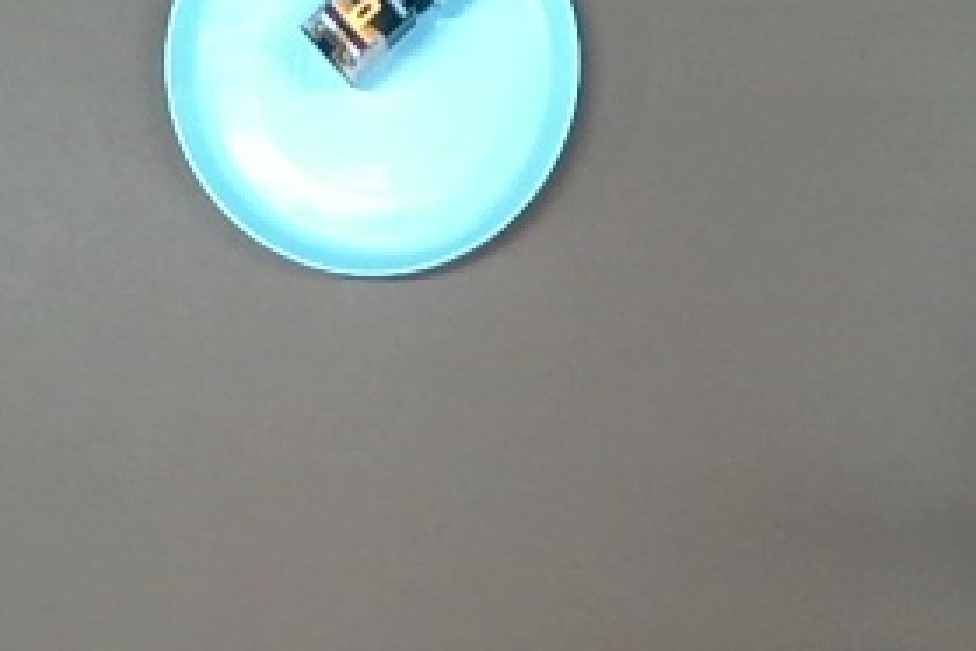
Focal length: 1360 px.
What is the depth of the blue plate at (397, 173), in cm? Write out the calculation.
Physical size ≈ 18.6 cm
Edges: (166, 63), (578, 63)
Size in the image = 578 − 166 = 412 px
Distance from the camera = focal length × physical size / size in the image = 1360 × 18.6 / 412 = 61.4 cm
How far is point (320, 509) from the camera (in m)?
0.650
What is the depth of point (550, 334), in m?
0.636
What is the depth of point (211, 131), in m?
0.618
